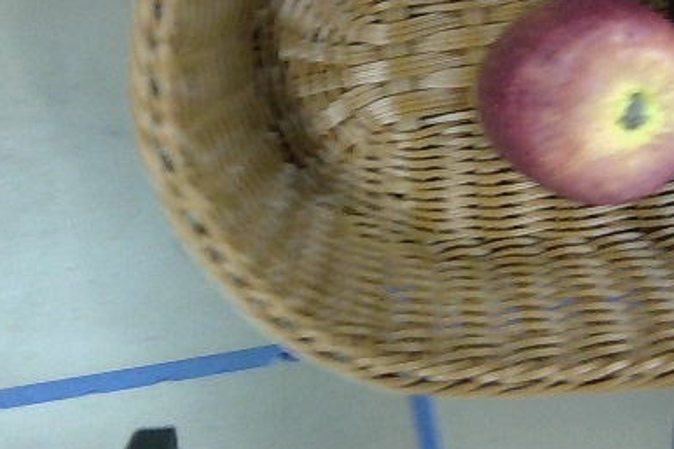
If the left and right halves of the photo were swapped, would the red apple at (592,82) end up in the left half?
yes
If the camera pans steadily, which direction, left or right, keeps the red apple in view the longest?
right
